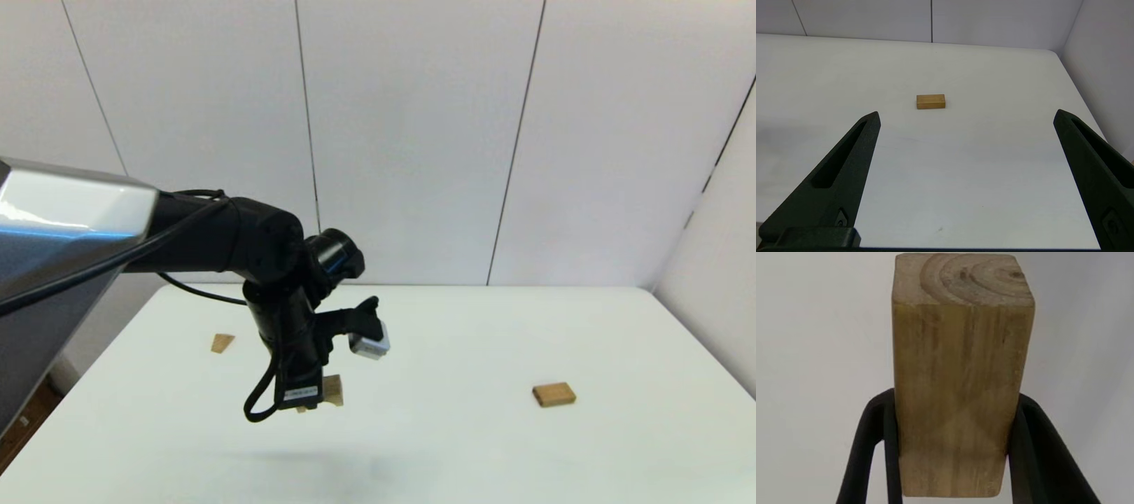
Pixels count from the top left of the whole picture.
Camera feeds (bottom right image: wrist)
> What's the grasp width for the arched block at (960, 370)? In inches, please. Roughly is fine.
A grasp on the arched block at (960, 370) requires a jaw opening of about 1 in.
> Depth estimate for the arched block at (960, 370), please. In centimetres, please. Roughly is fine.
The arched block at (960, 370) sits 10 cm from the camera.
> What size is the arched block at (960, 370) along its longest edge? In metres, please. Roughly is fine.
The overall length of the arched block at (960, 370) works out to 0.06 m.
